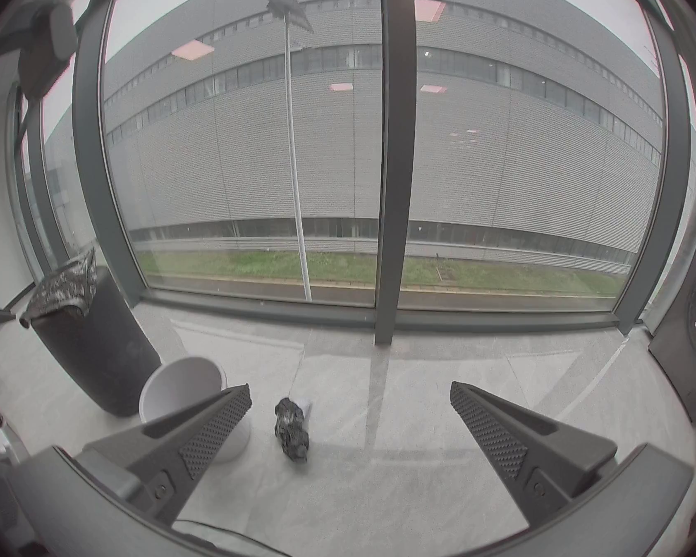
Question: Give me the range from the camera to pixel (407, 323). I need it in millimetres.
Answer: 820 mm

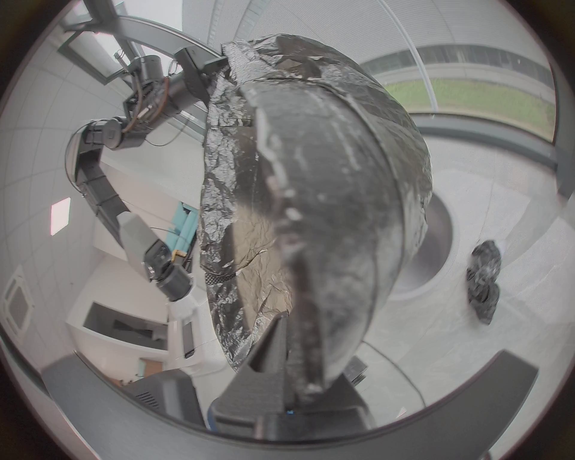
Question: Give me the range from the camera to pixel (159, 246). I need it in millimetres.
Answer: 320 mm

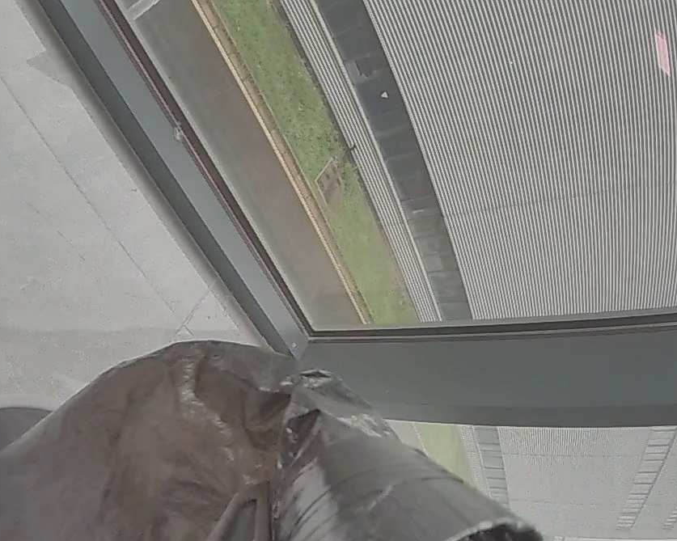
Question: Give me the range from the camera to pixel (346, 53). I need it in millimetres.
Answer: 504 mm

